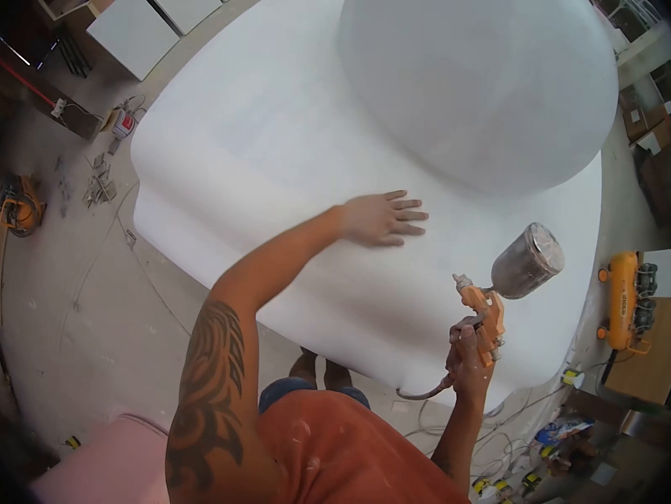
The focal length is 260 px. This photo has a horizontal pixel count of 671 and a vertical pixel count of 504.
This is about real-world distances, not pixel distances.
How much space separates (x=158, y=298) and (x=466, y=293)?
62.75 inches

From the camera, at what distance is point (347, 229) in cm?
47.6

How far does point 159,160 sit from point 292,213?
433 mm

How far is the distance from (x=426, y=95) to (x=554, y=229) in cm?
49.0

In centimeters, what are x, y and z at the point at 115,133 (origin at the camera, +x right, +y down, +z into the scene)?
(-154.9, -80.3, 115.0)

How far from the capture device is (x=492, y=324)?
0.287m

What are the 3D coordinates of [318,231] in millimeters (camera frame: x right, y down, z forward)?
(-29, -35, 432)

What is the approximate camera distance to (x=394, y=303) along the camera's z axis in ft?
1.862

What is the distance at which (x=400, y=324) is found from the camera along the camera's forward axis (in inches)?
23.56

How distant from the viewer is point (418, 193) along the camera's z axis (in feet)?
1.766

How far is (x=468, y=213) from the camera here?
1.732 ft

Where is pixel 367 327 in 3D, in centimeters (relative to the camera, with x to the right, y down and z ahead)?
(7.9, 18.9, 62.2)

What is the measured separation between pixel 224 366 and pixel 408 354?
56.1 cm

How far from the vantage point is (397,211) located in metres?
0.508

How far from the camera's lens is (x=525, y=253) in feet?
0.854

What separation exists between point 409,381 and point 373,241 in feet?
1.706

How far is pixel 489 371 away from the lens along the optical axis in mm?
299

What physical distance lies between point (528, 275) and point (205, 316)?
1.313 feet
